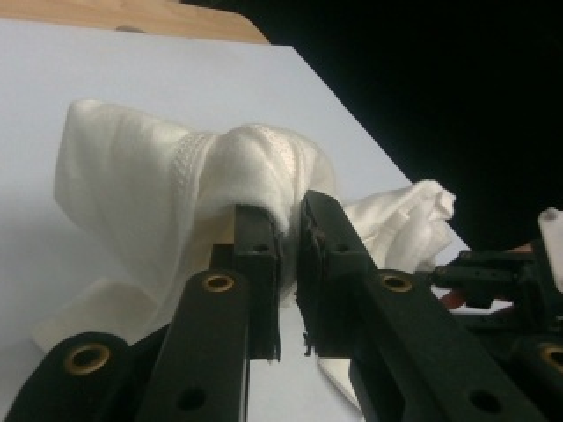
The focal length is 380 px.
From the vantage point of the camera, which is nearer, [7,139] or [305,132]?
[7,139]

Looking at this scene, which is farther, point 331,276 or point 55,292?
point 55,292

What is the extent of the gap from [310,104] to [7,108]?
0.337 meters

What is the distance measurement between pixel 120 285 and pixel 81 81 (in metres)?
0.168

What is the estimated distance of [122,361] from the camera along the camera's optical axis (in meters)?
0.055

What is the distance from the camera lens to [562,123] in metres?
0.734

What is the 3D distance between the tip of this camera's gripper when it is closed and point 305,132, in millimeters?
329

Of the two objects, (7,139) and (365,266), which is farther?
(7,139)

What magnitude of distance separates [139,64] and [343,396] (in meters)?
0.309

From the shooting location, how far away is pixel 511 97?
774 millimetres

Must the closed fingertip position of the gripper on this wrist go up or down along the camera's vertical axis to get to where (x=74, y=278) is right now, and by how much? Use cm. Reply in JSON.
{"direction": "down", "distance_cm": 2.7}

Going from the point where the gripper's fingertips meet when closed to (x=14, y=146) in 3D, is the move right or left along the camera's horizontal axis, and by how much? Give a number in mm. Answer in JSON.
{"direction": "left", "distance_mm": 155}

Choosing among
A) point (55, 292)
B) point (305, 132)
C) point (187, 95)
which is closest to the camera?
point (55, 292)

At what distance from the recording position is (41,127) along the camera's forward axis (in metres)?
0.228

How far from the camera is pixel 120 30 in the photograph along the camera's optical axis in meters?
0.372

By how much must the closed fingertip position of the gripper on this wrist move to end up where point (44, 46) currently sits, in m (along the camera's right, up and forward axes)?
(-0.177, 0.132, 0.157)

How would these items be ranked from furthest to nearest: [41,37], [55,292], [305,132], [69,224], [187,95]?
1. [305,132]
2. [187,95]
3. [41,37]
4. [69,224]
5. [55,292]

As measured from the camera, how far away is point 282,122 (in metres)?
0.411

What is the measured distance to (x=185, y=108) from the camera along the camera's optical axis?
32.8 centimetres

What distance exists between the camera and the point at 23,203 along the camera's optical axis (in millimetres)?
194

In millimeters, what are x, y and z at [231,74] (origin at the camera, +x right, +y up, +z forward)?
(-55, 147, 410)

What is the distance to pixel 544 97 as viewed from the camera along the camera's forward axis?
746mm

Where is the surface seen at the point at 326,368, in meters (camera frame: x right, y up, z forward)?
(0.029, -0.103, 0.253)

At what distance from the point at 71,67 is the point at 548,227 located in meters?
0.343

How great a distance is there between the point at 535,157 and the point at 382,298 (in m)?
0.835

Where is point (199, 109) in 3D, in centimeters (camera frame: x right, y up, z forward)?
(-7.4, 9.1, 33.8)
